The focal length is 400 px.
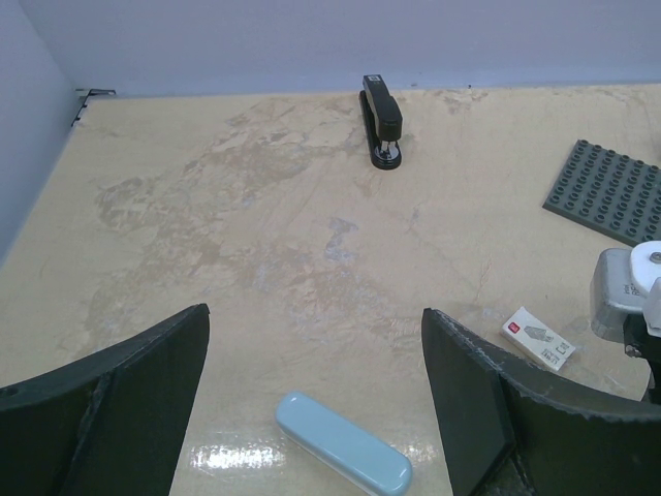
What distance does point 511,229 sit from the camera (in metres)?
0.427

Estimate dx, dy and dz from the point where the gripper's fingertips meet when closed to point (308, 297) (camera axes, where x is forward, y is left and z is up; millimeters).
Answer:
(236, 19, -19)

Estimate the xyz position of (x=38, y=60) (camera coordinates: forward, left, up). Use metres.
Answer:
(0.535, 0.400, 0.256)

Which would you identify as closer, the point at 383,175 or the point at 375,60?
the point at 383,175

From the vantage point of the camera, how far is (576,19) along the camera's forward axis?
0.538 m

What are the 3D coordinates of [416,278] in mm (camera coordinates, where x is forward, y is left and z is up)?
(394, -78, -27)

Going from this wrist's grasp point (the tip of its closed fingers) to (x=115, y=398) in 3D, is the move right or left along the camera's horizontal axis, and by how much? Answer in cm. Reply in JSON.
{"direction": "left", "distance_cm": 3.8}

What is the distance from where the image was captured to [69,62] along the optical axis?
57.1 centimetres

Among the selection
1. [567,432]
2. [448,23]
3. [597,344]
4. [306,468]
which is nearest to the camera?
[567,432]

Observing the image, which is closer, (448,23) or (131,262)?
(131,262)

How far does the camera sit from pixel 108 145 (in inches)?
20.28

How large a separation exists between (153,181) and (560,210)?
0.465 meters

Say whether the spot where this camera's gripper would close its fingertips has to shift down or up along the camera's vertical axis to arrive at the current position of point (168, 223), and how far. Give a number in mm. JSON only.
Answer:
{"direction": "up", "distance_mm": 55}

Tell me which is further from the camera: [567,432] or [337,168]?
[337,168]

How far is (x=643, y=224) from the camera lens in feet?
1.377

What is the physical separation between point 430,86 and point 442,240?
0.296 m

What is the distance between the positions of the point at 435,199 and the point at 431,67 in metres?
0.254

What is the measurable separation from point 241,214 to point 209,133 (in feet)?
0.497

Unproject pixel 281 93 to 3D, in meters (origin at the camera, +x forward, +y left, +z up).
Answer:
(0.573, 0.080, 0.225)

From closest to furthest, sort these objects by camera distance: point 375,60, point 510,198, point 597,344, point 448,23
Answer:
point 597,344
point 510,198
point 448,23
point 375,60

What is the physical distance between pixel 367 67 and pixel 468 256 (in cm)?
33.9

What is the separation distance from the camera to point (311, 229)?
431mm

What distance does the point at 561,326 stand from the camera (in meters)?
0.364

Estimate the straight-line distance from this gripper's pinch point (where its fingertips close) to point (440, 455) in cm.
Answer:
22.2

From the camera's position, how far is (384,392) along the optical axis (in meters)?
0.332

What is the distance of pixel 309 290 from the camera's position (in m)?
0.388

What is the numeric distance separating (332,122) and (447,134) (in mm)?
152
